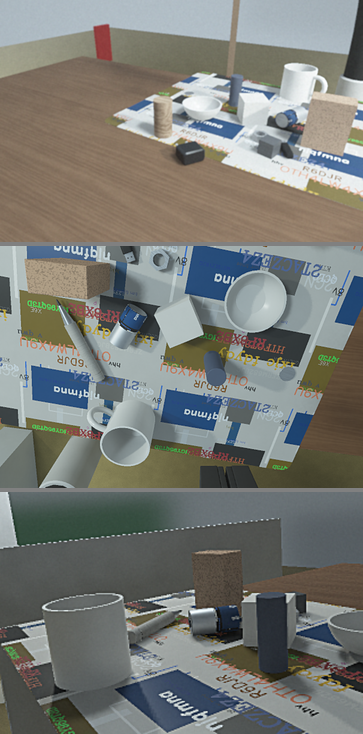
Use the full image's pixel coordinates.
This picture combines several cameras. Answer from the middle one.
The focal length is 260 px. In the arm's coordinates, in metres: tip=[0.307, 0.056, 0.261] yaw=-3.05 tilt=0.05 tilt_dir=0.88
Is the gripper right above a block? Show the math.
Block: at (179, 321)
Spot straight below the gripper: (196, 312)
Offset right in the picture ≈ -0.024 m
Offset up in the picture ≈ -0.002 m
Picture right, in the arm's axes = (cos(yaw), sin(yaw)) = (cos(-3.05), sin(-3.05)) = (-0.996, -0.091)
Picture up, in the arm's axes = (-sin(yaw), cos(yaw)) = (0.091, -0.996)
Move = offset right · picture right + offset up · picture up = -0.024 · (-0.996, -0.091) + (-0.002) · (0.091, -0.996) = (0.024, 0.004) m
Target = tip + move = (0.307, 0.056) + (0.024, 0.004) = (0.331, 0.060) m
Distance to move = √(0.024² + 0.004²) = 0.024 m
Lined up (within 0.02 m)? 0.024 ≥ 0.02, so no
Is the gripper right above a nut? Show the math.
Nut: at (152, 259)
Spot straight below the gripper: (196, 312)
Offset right in the picture ≈ -0.062 m
Offset up in the picture ≈ 0.076 m
Picture right, in the arm's axes = (cos(yaw), sin(yaw)) = (cos(-3.05), sin(-3.05)) = (-0.996, -0.091)
Picture up, in the arm's axes = (-sin(yaw), cos(yaw)) = (0.091, -0.996)
Move = offset right · picture right + offset up · picture up = -0.062 · (-0.996, -0.091) + 0.076 · (0.091, -0.996) = (0.069, -0.070) m
Target = tip + move = (0.307, 0.056) + (0.069, -0.070) = (0.376, -0.014) m
Distance to move = √(0.069² + (-0.070)²) = 0.098 m
Lined up (within 0.02 m)? 0.098 ≥ 0.02, so no
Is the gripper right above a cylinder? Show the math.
Cylinder: at (214, 369)
Spot straight below the gripper: (196, 312)
Offset right in the picture ≈ 0.023 m
Offset up in the picture ≈ -0.062 m
Picture right, in the arm's axes = (cos(yaw), sin(yaw)) = (cos(-3.05), sin(-3.05)) = (-0.996, -0.091)
Picture up, in the arm's axes = (-sin(yaw), cos(yaw)) = (0.091, -0.996)
Move = offset right · picture right + offset up · picture up = 0.023 · (-0.996, -0.091) + (-0.062) · (0.091, -0.996) = (-0.029, 0.060) m
Target = tip + move = (0.307, 0.056) + (-0.029, 0.060) = (0.278, 0.116) m
Distance to move = √((-0.029)² + 0.060²) = 0.067 m
Lined up (within 0.02 m)? 0.067 ≥ 0.02, so no
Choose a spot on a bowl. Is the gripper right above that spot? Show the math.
Bowl: at (255, 301)
Spot straight below the gripper: (196, 312)
Offset right in the picture ≈ 0.086 m
Offset up in the picture ≈ 0.017 m
Picture right, in the arm's axes = (cos(yaw), sin(yaw)) = (cos(-3.05), sin(-3.05)) = (-0.996, -0.091)
Picture up, in the arm's axes = (-sin(yaw), cos(yaw)) = (0.091, -0.996)
Move = offset right · picture right + offset up · picture up = 0.086 · (-0.996, -0.091) + 0.017 · (0.091, -0.996) = (-0.084, -0.025) m
Target = tip + move = (0.307, 0.056) + (-0.084, -0.025) = (0.223, 0.031) m
Distance to move = √((-0.084)² + (-0.025)²) = 0.088 m
Lined up (within 0.02 m)? 0.088 ≥ 0.02, so no
